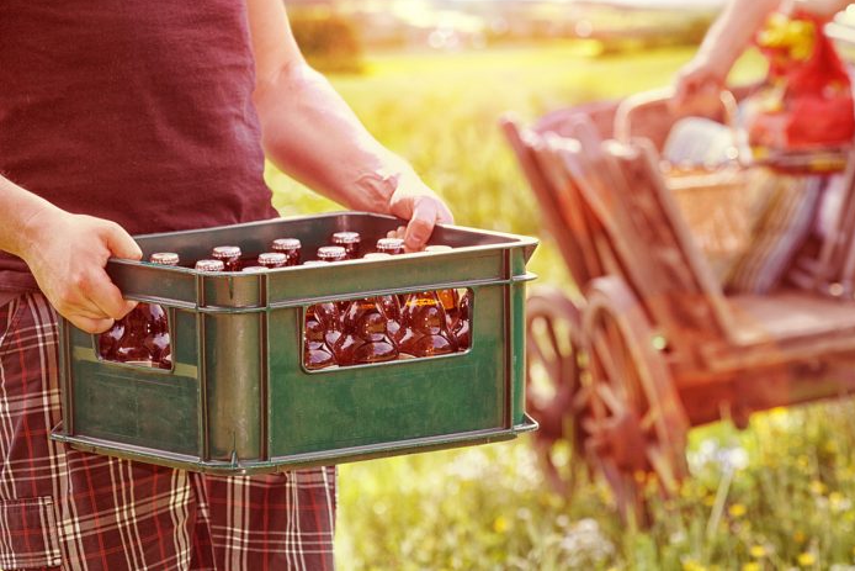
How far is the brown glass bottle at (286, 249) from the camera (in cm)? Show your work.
Opposite edges: (271, 248), (302, 248)
True size ≈ 3.6 cm
Size in the image = 302 - 271 = 31 px
Focal length ≈ 2590 px
Distance from the camera = focal length * true size / size in the image = 2590 * 3.6 / 31 = 300.8 cm
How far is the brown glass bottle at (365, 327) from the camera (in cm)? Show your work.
Opposite edges: (365, 298), (365, 364)
True size ≈ 7.3 cm
Size in the image = 364 - 298 = 66 px
Distance from the camera = focal length * true size / size in the image = 2590 * 7.3 / 66 = 286.5 cm
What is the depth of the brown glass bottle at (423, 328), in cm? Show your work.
Opposite edges: (427, 291), (427, 357)
True size ≈ 7.4 cm
Size in the image = 357 - 291 = 66 px
Distance from the camera = focal length * true size / size in the image = 2590 * 7.4 / 66 = 290.4 cm
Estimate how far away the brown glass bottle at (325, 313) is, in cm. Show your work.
Opposite edges: (326, 245), (325, 368)
True size ≈ 13.6 cm
Size in the image = sqrt((326 - 325)^2 + (368 - 245)^2) = 123 px
Distance from the camera = focal length * true size / size in the image = 2590 * 13.6 / 123 = 286.4 cm
